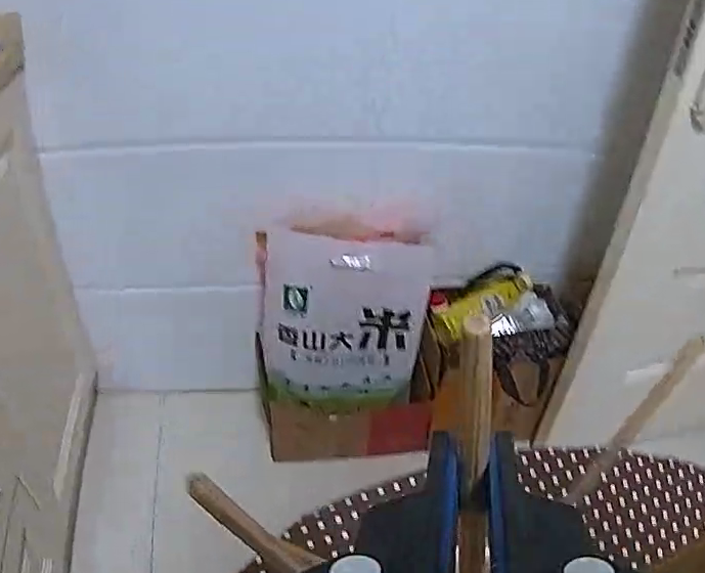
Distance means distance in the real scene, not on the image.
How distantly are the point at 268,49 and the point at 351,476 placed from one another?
0.783m

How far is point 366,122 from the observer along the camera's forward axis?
94.4 cm

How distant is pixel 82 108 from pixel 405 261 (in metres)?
0.553

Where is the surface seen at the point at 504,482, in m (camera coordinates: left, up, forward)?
(-0.024, -0.032, 0.098)

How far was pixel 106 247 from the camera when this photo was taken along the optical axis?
1056 mm

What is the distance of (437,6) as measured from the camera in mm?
827

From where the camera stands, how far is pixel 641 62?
2.926ft

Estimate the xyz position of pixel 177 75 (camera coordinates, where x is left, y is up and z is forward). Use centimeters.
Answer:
(26.5, 30.4, 86.8)

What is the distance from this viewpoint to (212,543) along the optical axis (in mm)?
1067

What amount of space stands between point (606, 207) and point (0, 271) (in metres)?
1.017

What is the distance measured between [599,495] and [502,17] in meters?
0.698

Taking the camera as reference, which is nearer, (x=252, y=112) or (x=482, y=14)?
(x=482, y=14)

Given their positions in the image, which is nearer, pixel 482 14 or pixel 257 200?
pixel 482 14

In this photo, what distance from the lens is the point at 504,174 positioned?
1.023 metres

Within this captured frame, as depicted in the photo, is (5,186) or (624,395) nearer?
(5,186)

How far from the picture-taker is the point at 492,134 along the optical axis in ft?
3.180

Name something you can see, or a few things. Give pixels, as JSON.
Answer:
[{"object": "wooden chopstick", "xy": [476, 379]}]

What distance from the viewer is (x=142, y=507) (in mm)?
1109
